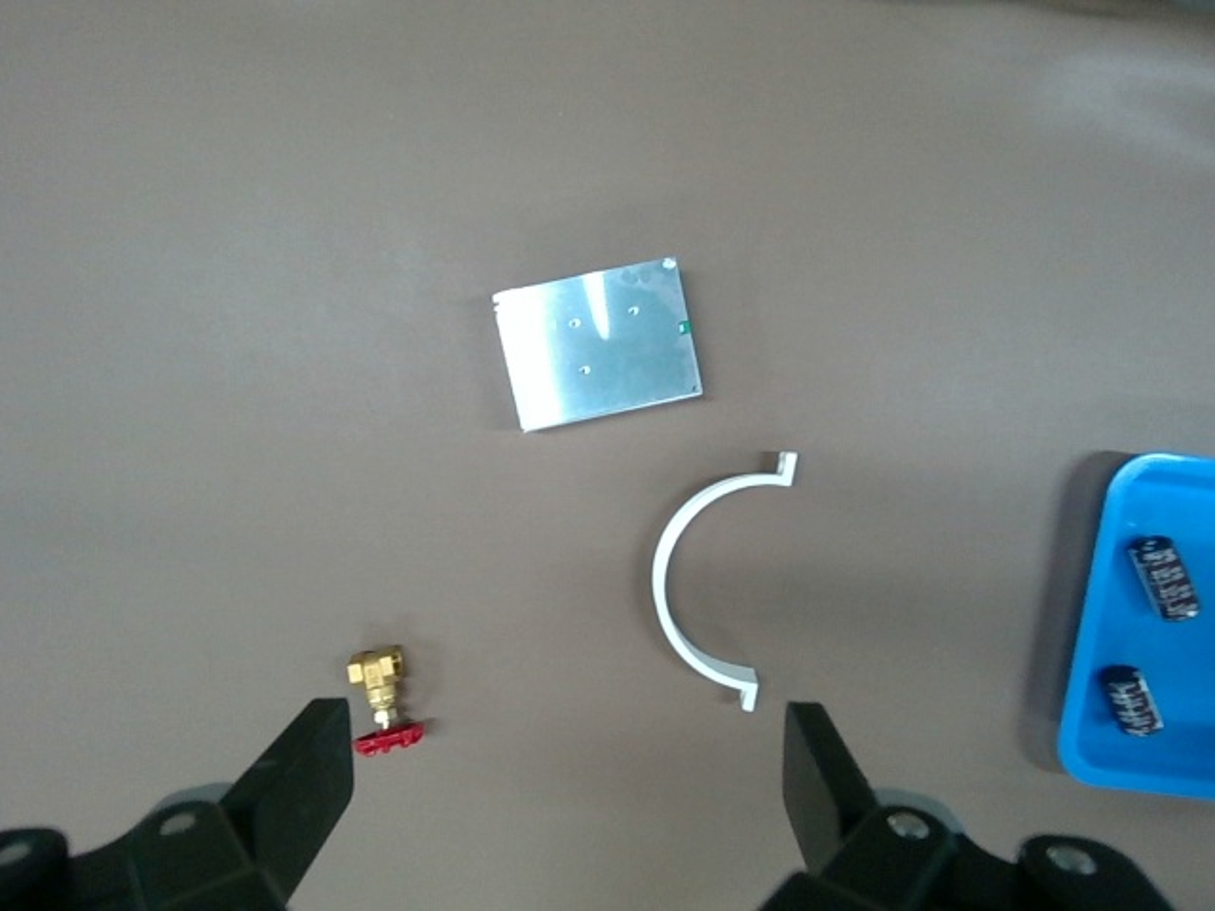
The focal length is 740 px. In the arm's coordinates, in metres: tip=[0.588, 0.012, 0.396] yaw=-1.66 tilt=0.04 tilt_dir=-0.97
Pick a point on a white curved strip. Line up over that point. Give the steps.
White curved strip: pixel (741, 678)
Going straight down, the gripper lands at: (583, 513)
Error right in the image ≈ 0.117 m
Error up in the image ≈ -0.127 m
Image right, in the arm's axes = (cos(yaw), sin(yaw)) = (cos(-1.66), sin(-1.66)) = (-0.089, -0.996)
Image up, in the arm's axes = (-sin(yaw), cos(yaw)) = (0.996, -0.089)
Move = error right × image right + error up × image up = 0.117 × (-0.089, -0.996) + (-0.127) × (0.996, -0.089) = (-0.137, -0.105) m
Target = tip + move = (0.588, 0.012) + (-0.137, -0.105) = (0.451, -0.093) m
Length of the move = √((-0.137)² + (-0.105)²) = 0.173 m
Lined up already (within 0.02 m)? 0.173 ≥ 0.02, so no
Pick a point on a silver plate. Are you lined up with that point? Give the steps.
Silver plate: pixel (597, 342)
Going straight down, the gripper lands at: (583, 513)
Error right in the image ≈ 0.012 m
Error up in the image ≈ 0.126 m
Image right, in the arm's axes = (cos(yaw), sin(yaw)) = (cos(-1.66), sin(-1.66)) = (-0.089, -0.996)
Image up, in the arm's axes = (-sin(yaw), cos(yaw)) = (0.996, -0.089)
Move = error right × image right + error up × image up = 0.012 × (-0.089, -0.996) + 0.126 × (0.996, -0.089) = (0.124, -0.023) m
Target = tip + move = (0.588, 0.012) + (0.124, -0.023) = (0.712, -0.011) m
Length of the move = √(0.124² + (-0.023)²) = 0.126 m
Lined up (within 0.02 m)? 0.126 ≥ 0.02, so no
